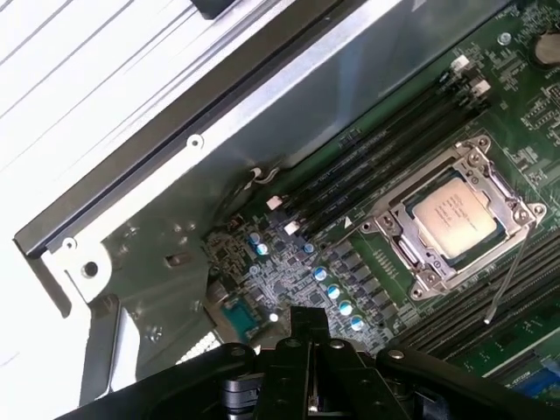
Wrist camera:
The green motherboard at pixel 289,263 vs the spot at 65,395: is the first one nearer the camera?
No
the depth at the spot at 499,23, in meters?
0.226
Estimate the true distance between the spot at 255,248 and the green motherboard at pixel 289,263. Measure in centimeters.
2.6
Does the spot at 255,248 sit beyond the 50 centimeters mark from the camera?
No
